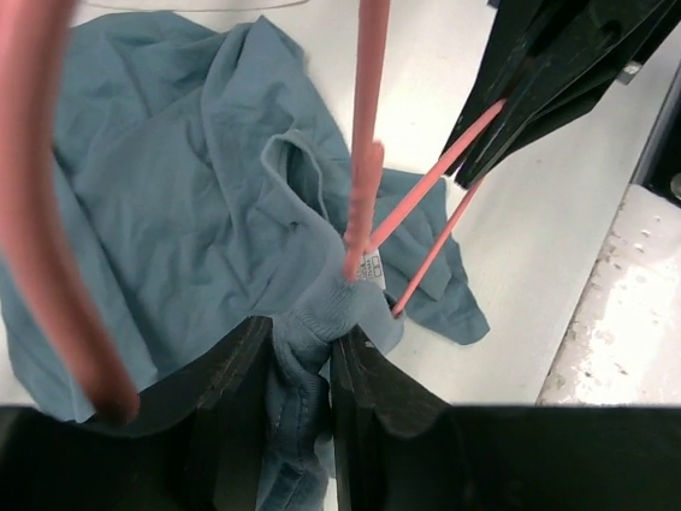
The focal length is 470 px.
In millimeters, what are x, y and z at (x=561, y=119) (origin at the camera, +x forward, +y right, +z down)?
(230, 105, -64)

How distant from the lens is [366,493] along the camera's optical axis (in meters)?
0.059

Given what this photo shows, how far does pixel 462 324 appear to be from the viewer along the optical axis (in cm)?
42.5

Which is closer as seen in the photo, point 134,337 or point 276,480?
point 276,480

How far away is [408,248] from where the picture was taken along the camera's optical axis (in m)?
0.394

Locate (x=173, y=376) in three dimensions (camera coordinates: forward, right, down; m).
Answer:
(0.091, -0.033, 0.024)

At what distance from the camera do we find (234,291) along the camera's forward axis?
39.6cm

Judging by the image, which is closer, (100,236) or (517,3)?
(517,3)

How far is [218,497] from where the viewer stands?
0.241 ft

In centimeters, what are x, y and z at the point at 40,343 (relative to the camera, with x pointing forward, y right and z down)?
(36.1, -24.2, 7.0)

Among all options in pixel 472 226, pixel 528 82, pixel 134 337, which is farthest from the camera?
pixel 472 226

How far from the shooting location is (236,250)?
0.398 meters

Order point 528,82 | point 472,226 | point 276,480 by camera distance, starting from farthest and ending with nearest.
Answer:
point 472,226
point 528,82
point 276,480

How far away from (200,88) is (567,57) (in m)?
0.313

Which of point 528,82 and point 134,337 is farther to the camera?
point 134,337

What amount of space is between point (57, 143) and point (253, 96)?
178mm

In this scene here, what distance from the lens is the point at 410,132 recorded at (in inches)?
18.27

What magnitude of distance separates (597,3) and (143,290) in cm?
34.5

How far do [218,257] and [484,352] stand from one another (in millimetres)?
255

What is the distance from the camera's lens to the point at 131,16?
43.6cm

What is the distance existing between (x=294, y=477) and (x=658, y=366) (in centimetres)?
45.5

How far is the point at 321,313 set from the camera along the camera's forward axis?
0.126 meters

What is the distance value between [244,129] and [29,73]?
0.375 meters
